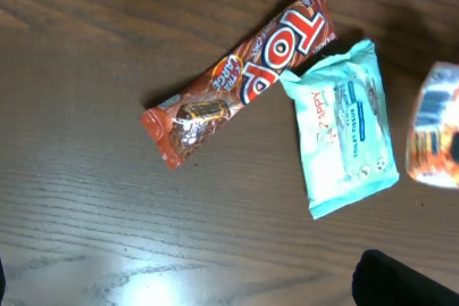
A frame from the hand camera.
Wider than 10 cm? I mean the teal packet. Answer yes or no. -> No
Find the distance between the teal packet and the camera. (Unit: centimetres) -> ~27.9 cm
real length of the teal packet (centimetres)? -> ~12.0 cm
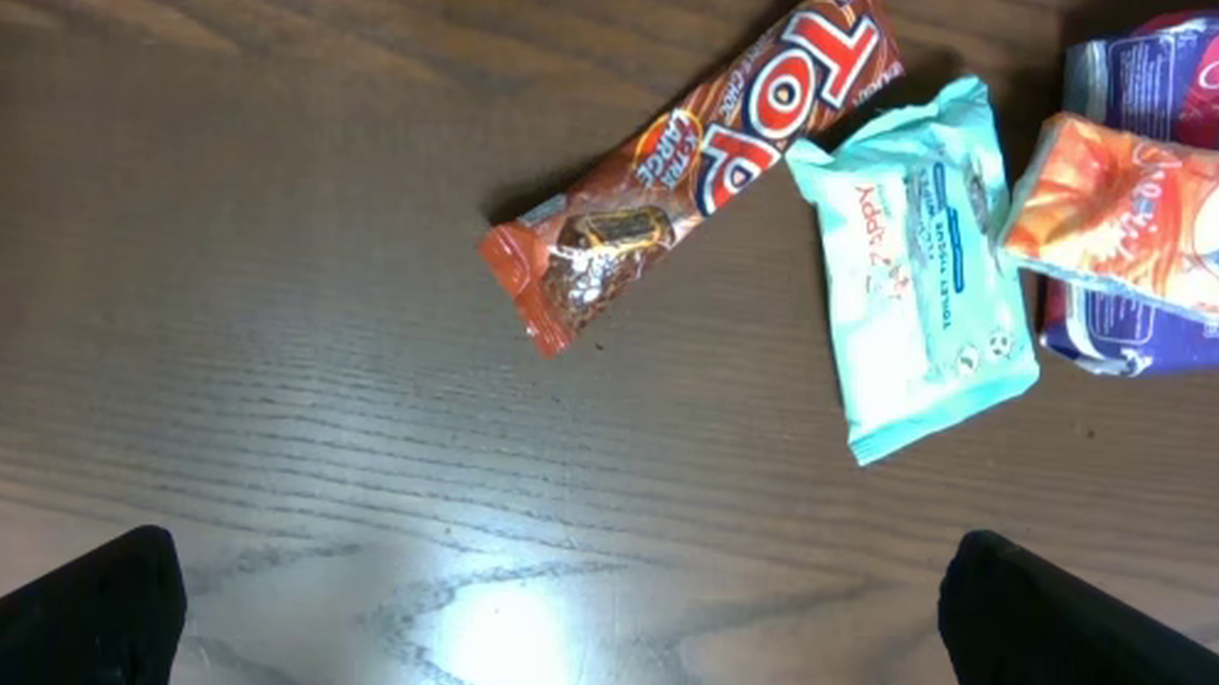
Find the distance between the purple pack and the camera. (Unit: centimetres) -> ~26.2 cm
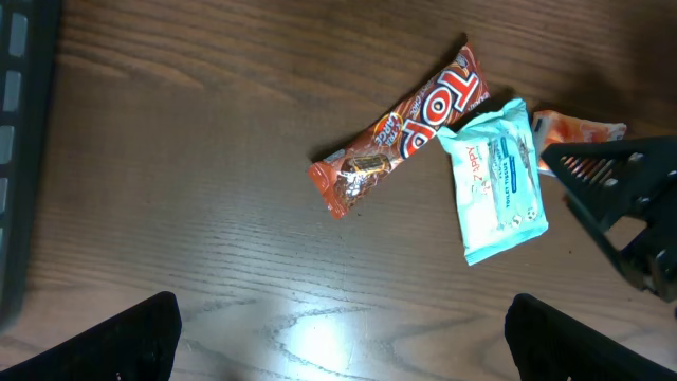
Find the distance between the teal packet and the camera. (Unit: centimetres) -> ~27.9 cm
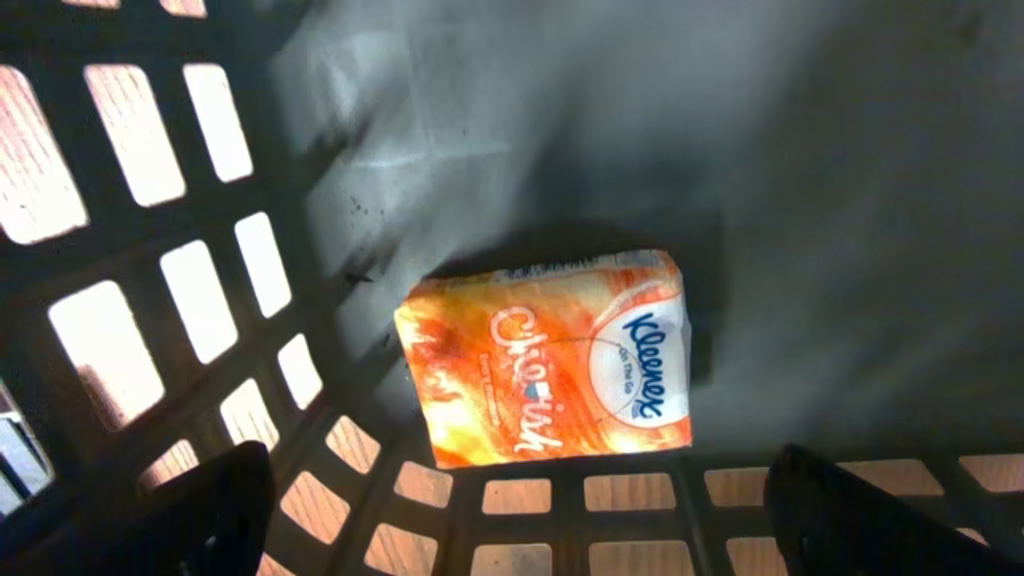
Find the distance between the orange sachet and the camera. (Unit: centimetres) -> ~13.4 cm
